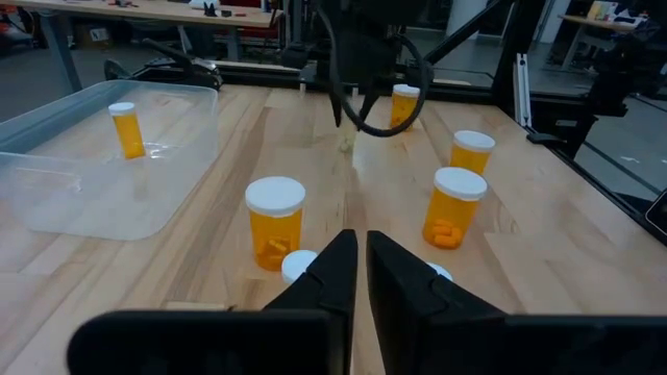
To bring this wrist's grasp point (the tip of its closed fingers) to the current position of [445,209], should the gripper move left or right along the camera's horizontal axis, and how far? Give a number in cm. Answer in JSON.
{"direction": "right", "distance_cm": 8.9}

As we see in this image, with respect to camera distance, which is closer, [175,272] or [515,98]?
[175,272]

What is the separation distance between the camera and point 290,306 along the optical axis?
0.060 meters

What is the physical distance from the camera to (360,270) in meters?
0.296

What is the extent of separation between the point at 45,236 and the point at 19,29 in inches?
213.48

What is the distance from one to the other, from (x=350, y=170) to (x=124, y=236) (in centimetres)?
26.5

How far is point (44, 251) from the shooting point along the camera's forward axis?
0.280 meters

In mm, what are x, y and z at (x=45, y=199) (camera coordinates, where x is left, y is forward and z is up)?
(241, 277, -7)

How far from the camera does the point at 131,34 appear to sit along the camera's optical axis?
4.370 meters

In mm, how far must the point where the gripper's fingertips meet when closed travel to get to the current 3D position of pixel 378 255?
23

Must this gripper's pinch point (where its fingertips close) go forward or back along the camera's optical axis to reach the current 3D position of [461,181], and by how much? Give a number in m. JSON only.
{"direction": "forward", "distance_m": 0.188}

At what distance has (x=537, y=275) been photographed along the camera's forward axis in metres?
0.307

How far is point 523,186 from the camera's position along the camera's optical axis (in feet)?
1.467

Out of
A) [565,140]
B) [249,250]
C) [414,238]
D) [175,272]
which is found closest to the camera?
[175,272]

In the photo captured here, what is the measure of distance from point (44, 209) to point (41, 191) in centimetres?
2.2

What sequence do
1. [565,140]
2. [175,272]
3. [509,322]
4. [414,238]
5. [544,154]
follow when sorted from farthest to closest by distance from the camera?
[565,140], [544,154], [414,238], [175,272], [509,322]

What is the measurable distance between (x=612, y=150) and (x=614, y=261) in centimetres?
300.0

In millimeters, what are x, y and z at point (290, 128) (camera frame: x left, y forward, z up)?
(74, 548, 102)

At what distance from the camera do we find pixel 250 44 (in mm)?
2989

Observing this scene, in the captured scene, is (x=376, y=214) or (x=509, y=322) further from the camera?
(x=376, y=214)

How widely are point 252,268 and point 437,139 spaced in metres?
0.398

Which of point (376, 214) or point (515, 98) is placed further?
point (515, 98)

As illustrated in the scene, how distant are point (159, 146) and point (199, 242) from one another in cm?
21.9

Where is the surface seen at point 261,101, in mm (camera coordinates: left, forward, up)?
(145, 653, 174)

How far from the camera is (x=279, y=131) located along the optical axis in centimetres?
53.6

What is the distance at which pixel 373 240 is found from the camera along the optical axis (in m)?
0.097

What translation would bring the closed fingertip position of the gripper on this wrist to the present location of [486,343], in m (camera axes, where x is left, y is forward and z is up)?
(-0.008, -0.069, 0.001)
